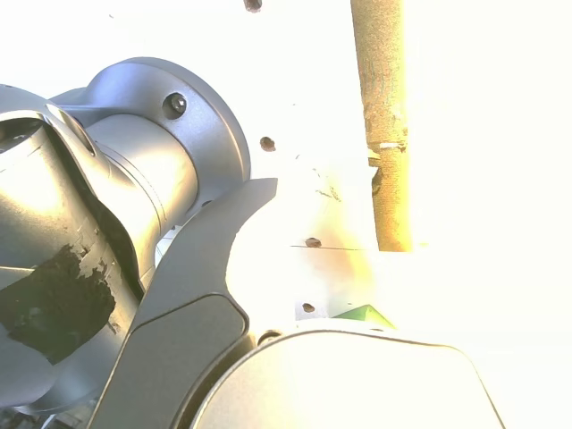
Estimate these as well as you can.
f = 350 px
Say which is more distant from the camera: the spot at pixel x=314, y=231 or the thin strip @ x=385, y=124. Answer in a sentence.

Of the spot at pixel x=314, y=231 and the thin strip @ x=385, y=124, the more remote from the camera is the spot at pixel x=314, y=231.

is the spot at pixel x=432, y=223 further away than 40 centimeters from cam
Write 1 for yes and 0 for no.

0

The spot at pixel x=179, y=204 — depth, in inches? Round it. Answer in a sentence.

The estimated depth of the spot at pixel x=179, y=204 from the camera is 7 inches.

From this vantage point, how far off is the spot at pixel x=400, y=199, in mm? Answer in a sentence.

From the viewpoint of this photo, the spot at pixel x=400, y=199 is 184 millimeters away.

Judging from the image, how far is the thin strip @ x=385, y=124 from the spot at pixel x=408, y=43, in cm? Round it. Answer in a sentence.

From the thin strip @ x=385, y=124 to the spot at pixel x=408, y=43 it is 4 centimeters.

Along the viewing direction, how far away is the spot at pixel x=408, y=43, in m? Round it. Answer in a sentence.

From the lens, the spot at pixel x=408, y=43 is about 0.14 meters away.

